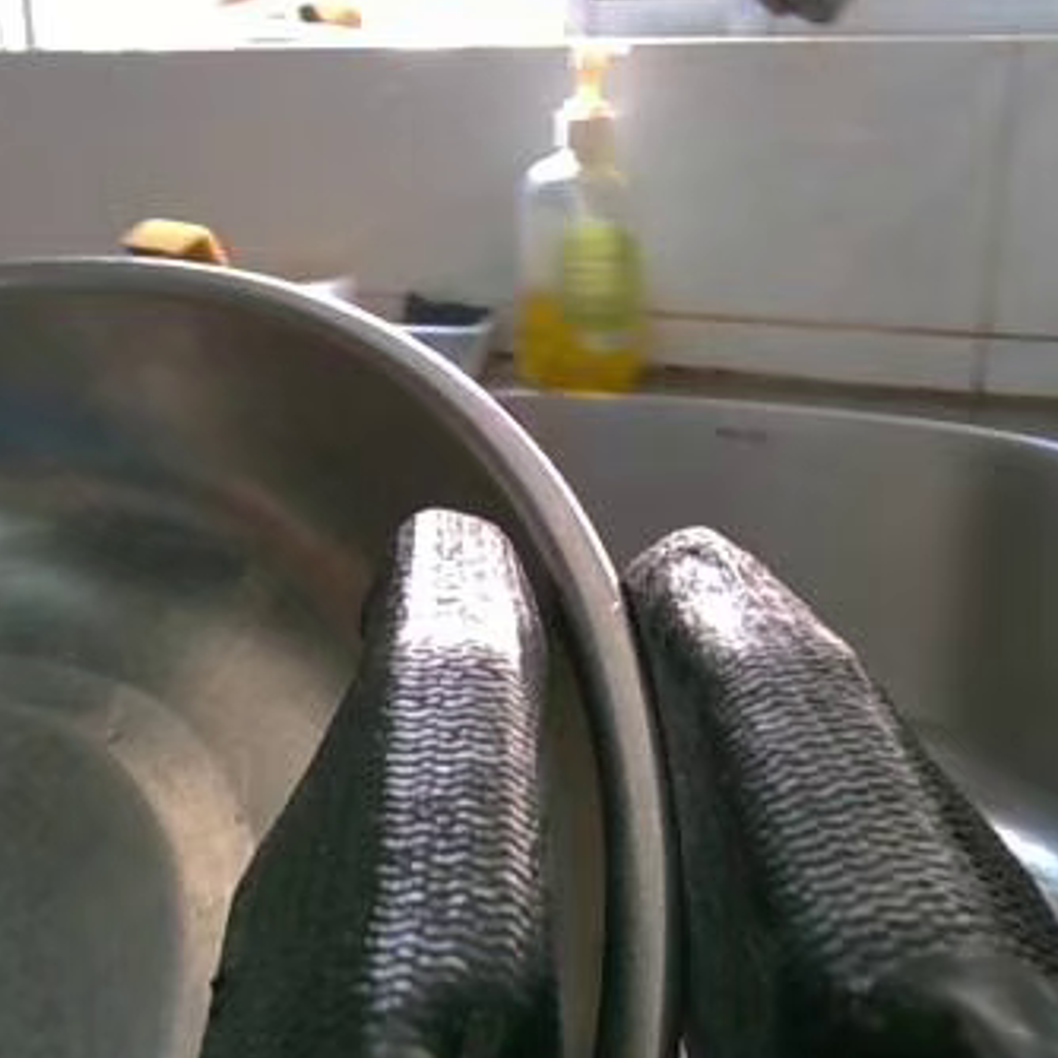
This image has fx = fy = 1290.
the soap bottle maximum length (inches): 7.5
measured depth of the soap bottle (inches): 28.5
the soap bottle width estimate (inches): 2.5
